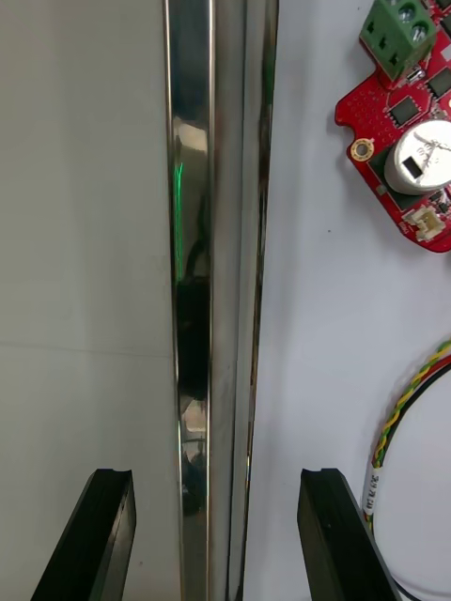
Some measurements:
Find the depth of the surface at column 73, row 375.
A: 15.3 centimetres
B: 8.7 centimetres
A
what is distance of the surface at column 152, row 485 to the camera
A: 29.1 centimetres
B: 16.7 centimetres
B
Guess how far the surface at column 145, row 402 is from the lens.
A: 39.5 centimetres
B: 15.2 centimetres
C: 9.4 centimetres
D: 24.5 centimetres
B
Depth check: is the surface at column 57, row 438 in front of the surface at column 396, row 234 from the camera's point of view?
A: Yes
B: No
B
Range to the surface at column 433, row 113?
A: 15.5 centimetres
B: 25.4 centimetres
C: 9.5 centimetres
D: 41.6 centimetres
C
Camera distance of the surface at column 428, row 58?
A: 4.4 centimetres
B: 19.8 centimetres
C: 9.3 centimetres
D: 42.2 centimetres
C
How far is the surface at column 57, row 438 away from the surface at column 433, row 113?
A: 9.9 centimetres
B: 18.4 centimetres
B
